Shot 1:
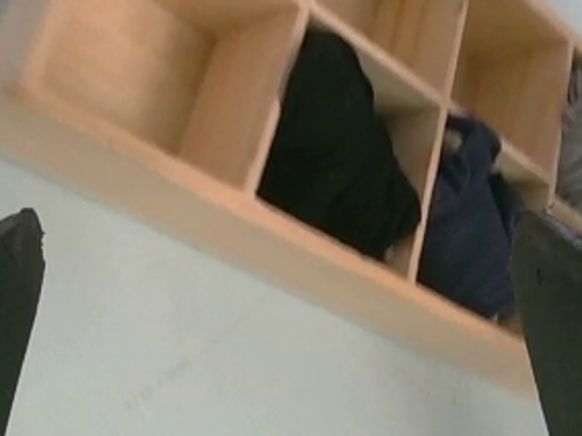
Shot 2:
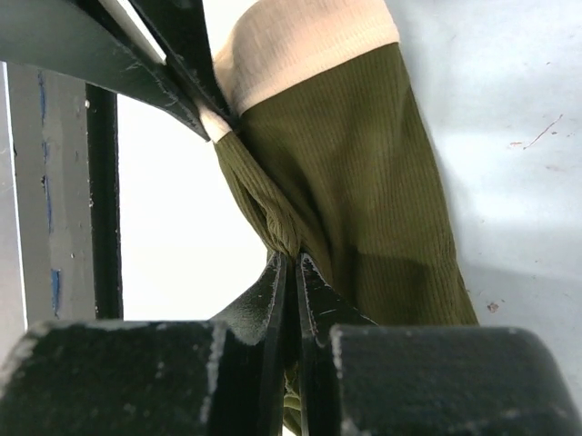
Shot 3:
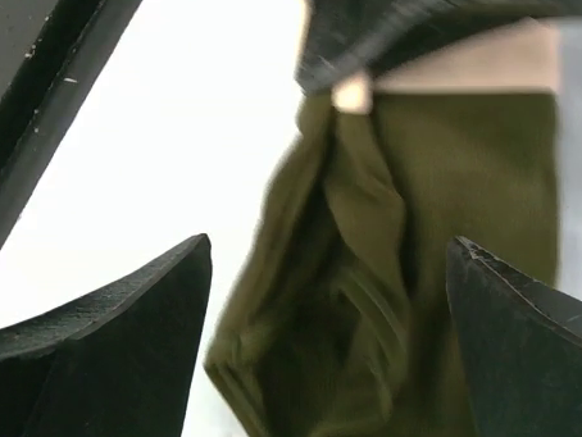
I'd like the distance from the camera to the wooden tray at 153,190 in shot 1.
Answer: 244 millimetres
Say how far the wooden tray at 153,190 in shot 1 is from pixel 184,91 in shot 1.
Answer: 63 millimetres
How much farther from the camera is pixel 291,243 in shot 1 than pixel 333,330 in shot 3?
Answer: 57 millimetres
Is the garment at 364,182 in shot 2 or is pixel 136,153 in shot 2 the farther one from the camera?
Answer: pixel 136,153 in shot 2
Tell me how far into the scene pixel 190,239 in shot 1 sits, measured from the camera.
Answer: 284 millimetres
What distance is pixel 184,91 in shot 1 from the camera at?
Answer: 294 millimetres
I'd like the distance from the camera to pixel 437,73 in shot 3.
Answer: 176 millimetres
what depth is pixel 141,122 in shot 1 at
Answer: 281 millimetres
